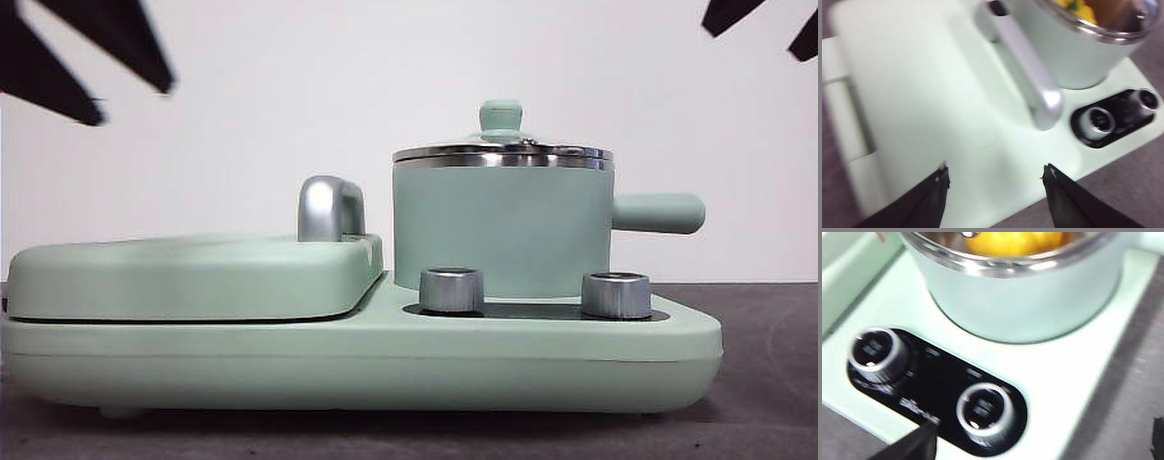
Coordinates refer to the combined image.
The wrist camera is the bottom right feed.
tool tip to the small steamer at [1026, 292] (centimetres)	12
